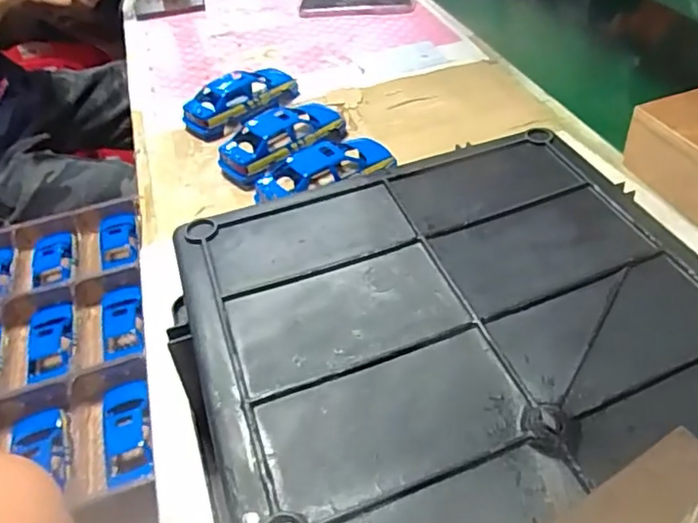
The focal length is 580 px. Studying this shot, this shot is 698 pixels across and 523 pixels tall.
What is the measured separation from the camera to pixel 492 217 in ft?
1.160

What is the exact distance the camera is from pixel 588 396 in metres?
0.267

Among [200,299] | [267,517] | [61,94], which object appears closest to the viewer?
[267,517]

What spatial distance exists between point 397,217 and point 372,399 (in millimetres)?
125

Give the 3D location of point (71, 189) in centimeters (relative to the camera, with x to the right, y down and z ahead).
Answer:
(-42.8, -11.5, 93.6)

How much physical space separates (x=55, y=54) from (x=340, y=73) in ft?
4.044

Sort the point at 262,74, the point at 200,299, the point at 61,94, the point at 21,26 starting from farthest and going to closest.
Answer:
the point at 21,26 > the point at 61,94 > the point at 262,74 > the point at 200,299

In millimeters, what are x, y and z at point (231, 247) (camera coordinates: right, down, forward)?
(-69, -9, 354)

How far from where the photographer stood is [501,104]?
24.69 inches

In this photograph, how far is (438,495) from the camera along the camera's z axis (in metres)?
0.242

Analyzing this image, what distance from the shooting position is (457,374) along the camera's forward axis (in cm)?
28.2

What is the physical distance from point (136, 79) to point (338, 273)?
1.819ft

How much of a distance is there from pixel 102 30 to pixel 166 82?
3.023 feet

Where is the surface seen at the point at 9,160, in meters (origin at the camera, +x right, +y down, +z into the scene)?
(-0.526, -0.161, 0.942)

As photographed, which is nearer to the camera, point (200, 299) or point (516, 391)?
point (516, 391)

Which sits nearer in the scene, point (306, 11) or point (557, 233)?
point (557, 233)

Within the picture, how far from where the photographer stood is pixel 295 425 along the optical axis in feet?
0.888

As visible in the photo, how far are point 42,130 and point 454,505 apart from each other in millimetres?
1063

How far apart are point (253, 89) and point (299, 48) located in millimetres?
141

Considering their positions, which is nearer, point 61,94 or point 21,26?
point 61,94

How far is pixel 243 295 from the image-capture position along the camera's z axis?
325mm

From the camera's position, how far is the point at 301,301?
1.056 ft

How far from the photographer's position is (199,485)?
40.2 centimetres
